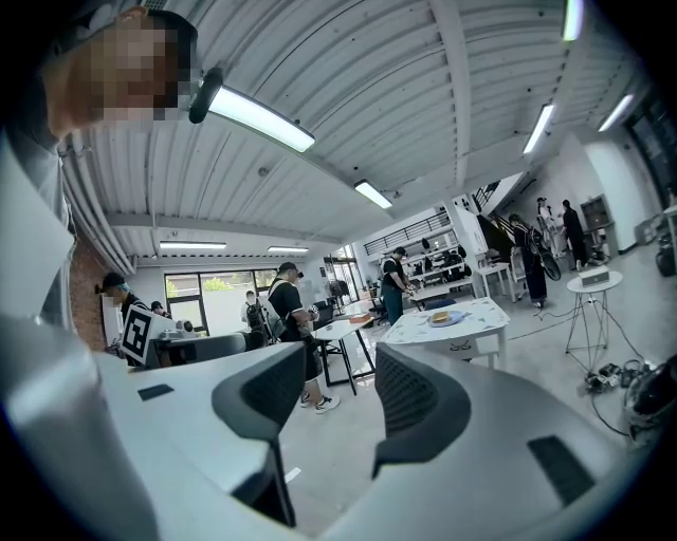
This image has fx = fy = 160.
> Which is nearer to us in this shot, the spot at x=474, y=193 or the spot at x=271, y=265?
Closer: the spot at x=271, y=265
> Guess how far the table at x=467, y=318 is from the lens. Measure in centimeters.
Roughly 83 cm from the viewpoint.
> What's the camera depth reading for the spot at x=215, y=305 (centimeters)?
Maybe 365 cm.
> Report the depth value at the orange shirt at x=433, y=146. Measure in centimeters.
I can't spot any orange shirt.
